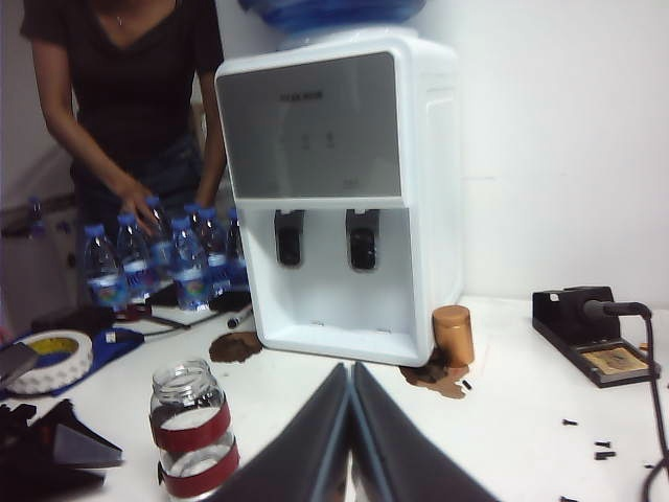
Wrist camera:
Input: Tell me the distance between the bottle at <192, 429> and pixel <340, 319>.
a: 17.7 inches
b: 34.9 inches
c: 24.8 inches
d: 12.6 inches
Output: d
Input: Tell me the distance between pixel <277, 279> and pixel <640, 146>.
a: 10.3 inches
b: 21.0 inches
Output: b
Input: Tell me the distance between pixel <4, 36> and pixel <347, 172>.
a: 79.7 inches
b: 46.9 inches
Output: a
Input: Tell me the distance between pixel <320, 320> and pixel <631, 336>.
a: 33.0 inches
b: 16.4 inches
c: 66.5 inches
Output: b
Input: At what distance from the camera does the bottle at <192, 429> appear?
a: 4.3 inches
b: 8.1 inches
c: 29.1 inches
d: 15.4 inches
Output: d
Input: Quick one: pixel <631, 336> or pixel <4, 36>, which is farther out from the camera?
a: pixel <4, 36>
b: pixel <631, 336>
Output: a
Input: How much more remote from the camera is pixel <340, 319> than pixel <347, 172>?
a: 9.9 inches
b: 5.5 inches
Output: b
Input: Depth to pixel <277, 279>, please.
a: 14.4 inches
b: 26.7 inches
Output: b
